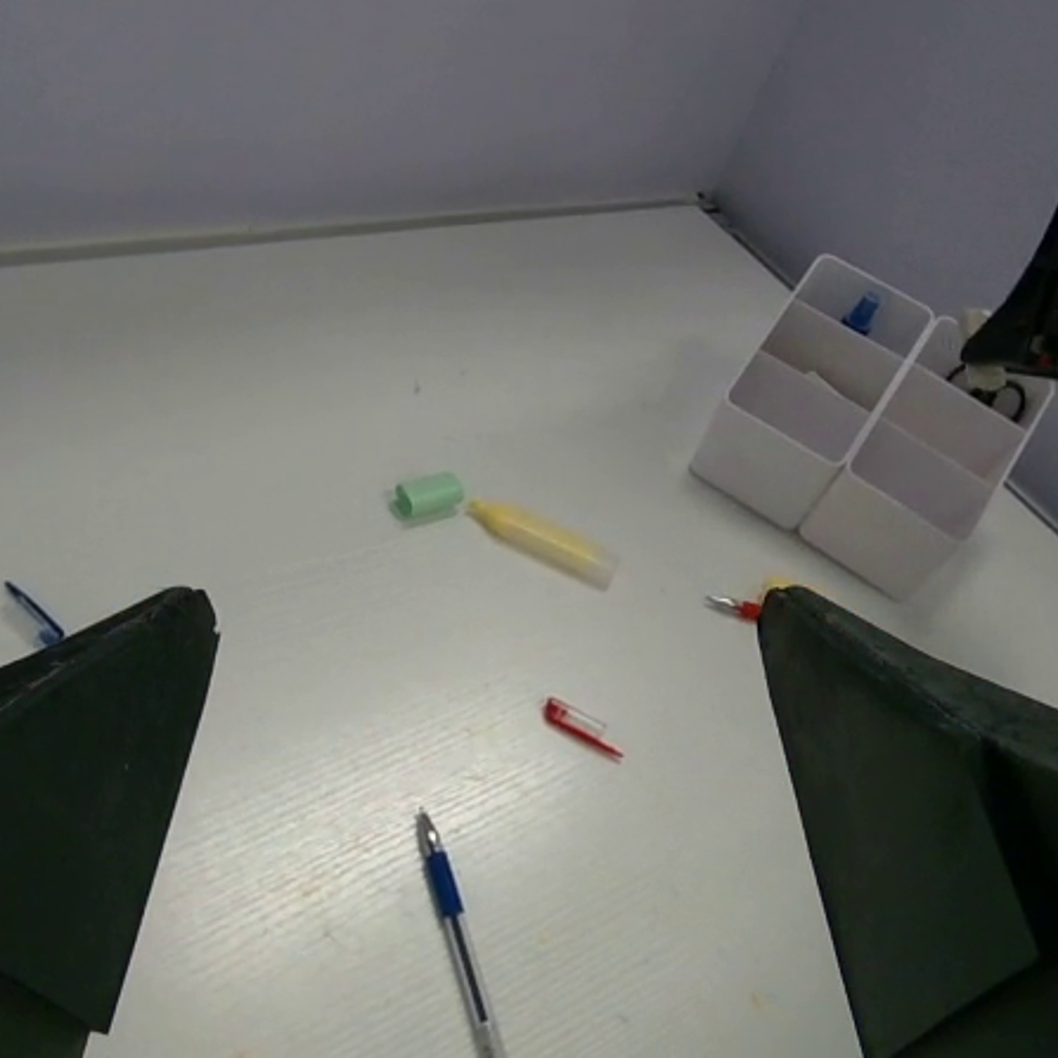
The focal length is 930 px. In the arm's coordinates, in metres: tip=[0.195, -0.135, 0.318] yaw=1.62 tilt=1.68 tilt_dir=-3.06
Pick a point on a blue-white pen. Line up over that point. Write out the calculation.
Blue-white pen: pixel (436, 862)
Where the gripper would land: below the image
Offset right in the image ~ 0.047 m
Offset up in the image ~ 0.094 m
Image right, in the arm's axes = (cos(yaw), sin(yaw)) = (cos(1.62), sin(1.62)) = (-0.049, 0.999)
Image up, in the arm's axes = (-sin(yaw), cos(yaw)) = (-0.999, -0.049)
Move = offset right * image right + offset up * image up = 0.047 * (-0.049, 0.999) + 0.094 * (-0.999, -0.049) = (-0.096, 0.042) m
Goal = tip + move = (0.195, -0.135) + (-0.096, 0.042) = (0.099, -0.093) m
Length of the move = sqrt((-0.096)**2 + 0.042**2) = 0.105 m
Lined up to begin with (within 0.02 m)? 0.105 >= 0.02, so no
